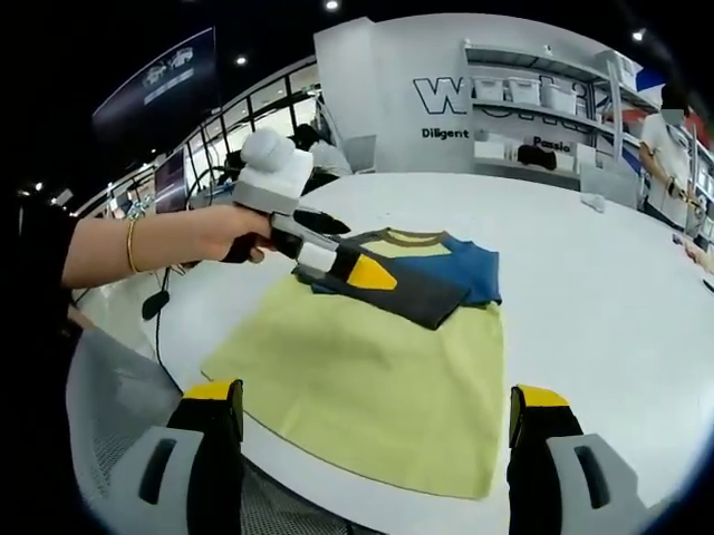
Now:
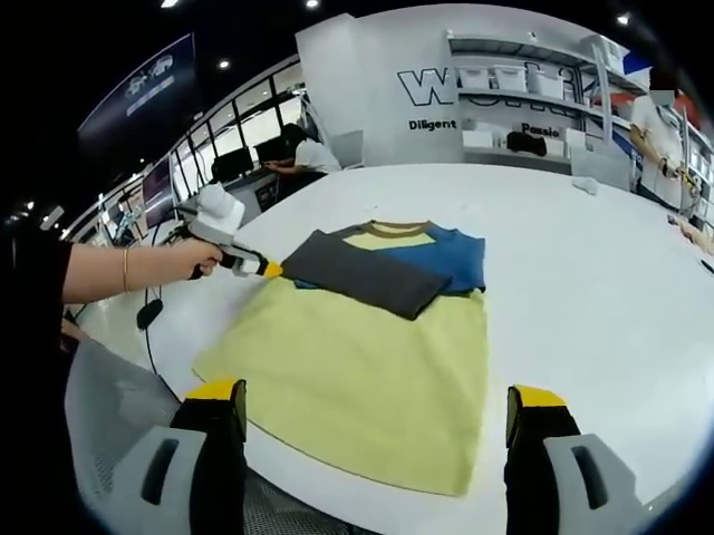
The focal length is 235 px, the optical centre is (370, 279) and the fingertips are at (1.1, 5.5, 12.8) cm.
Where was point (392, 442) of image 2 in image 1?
[410, 448]
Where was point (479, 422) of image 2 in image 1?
[497, 432]
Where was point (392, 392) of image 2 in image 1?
[411, 400]
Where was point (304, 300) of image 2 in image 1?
[320, 305]
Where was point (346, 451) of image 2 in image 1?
[363, 456]
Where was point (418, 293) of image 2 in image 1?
[439, 304]
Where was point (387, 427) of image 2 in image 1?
[406, 433]
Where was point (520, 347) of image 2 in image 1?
[534, 360]
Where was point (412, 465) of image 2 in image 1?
[431, 470]
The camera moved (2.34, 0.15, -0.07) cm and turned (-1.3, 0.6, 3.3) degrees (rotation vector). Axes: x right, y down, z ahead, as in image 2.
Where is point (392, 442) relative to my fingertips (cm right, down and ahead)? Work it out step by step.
In image 1: (410, 448)
Lens distortion: too large to triangulate
Estimated depth ≈ 16.5 cm
Right of the camera ≈ 1.8 cm
Down from the camera ≈ 13.9 cm
Offset = (right, down, depth) − fingertips = (1.8, 13.9, 16.5) − (1.1, 5.5, 12.8) = (0.7, 8.4, 3.7) cm
Would the fingertips close on that exact spot? no
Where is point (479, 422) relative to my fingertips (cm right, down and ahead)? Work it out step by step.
In image 1: (497, 432)
Lens distortion: too large to triangulate
Estimated depth ≈ 16.0 cm
Right of the camera ≈ 9.4 cm
Down from the camera ≈ 12.4 cm
Offset = (right, down, depth) − fingertips = (9.4, 12.4, 16.0) − (1.1, 5.5, 12.8) = (8.3, 6.9, 3.2) cm
Would the fingertips close on that exact spot? no
